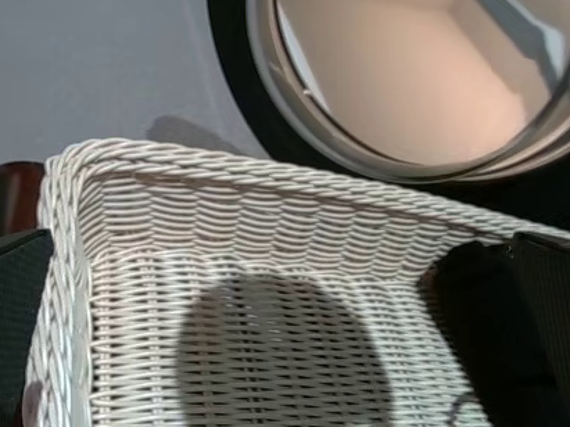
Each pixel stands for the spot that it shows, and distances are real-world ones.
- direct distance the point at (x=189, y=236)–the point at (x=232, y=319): 0.05m
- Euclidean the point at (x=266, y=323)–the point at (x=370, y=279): 0.08m
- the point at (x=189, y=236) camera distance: 0.28m
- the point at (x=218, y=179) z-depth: 0.26m
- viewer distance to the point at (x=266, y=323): 0.30m
